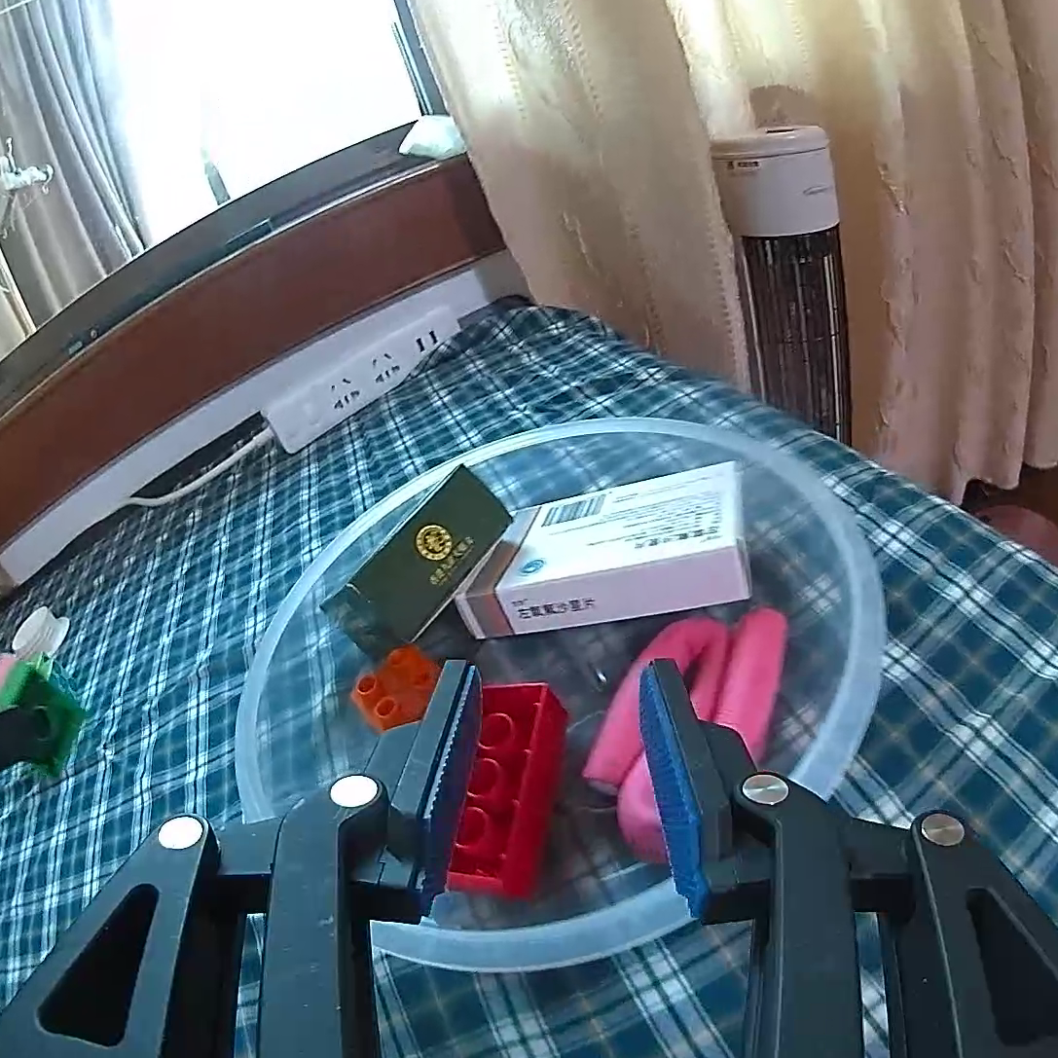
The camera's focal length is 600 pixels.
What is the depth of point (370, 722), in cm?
19.4
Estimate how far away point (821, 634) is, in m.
0.185
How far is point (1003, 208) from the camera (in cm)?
69.5
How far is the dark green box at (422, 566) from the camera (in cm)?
21.0
